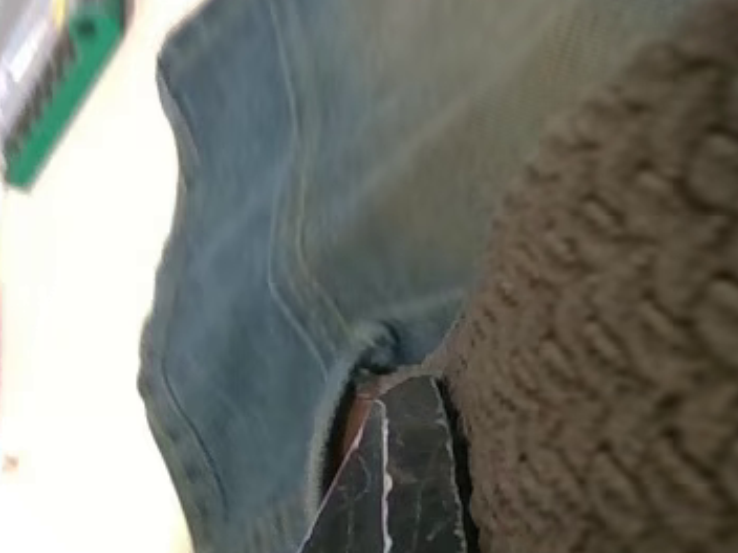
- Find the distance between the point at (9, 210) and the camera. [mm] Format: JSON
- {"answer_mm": 551}
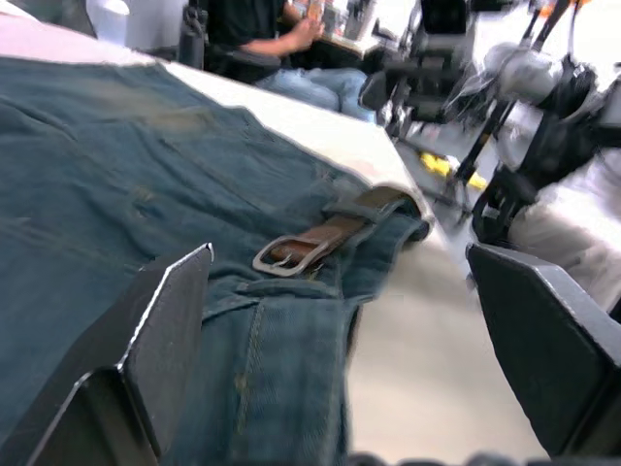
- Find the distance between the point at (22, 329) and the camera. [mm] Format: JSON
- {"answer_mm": 181}
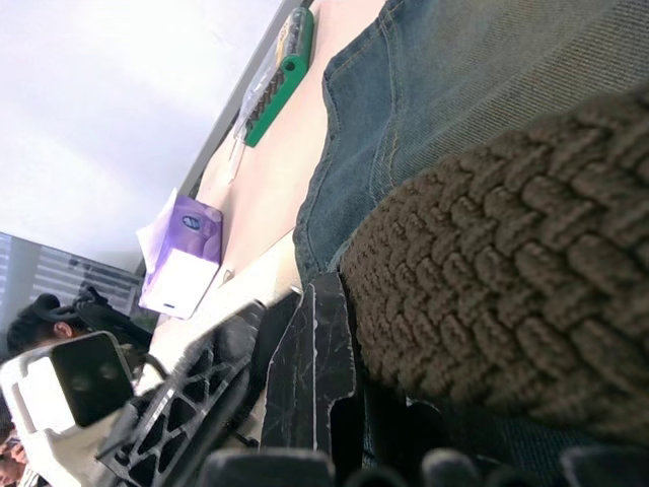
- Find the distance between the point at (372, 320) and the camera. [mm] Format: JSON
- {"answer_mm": 67}
